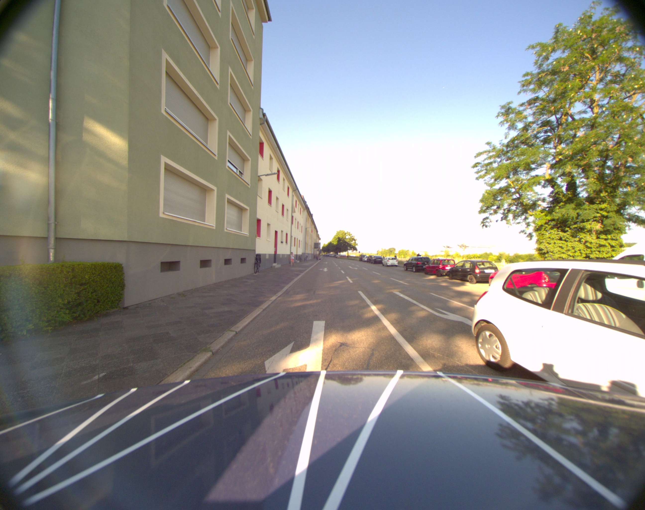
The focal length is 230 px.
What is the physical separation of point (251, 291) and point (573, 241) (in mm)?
19241

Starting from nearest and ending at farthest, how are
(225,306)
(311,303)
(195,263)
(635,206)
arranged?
(225,306), (311,303), (195,263), (635,206)

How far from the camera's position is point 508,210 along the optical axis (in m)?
17.8

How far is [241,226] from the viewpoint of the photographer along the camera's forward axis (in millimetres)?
13248

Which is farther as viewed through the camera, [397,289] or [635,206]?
[635,206]

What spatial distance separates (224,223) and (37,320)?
7235mm

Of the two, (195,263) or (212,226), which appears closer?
(195,263)

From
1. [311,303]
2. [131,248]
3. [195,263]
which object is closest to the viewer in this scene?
[131,248]

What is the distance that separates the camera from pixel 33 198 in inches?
176

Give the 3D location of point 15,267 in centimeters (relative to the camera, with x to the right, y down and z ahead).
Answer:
(-506, 16, 372)

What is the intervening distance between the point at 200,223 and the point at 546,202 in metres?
23.6

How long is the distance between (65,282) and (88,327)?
1.11 m

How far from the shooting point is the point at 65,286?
13.1ft

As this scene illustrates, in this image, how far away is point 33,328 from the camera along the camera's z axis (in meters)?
3.55

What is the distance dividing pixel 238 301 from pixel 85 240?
3970mm

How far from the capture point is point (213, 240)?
940cm

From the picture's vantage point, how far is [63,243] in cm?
472

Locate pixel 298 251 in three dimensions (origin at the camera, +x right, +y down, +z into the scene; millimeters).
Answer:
(-4320, -947, 38442)

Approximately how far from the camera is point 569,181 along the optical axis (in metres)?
14.5

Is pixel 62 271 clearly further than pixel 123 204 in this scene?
No

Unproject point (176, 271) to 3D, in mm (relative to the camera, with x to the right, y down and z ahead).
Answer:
(-4766, 434, 7308)

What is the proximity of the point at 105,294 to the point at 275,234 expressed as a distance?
667 inches

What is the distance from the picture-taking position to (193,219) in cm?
852
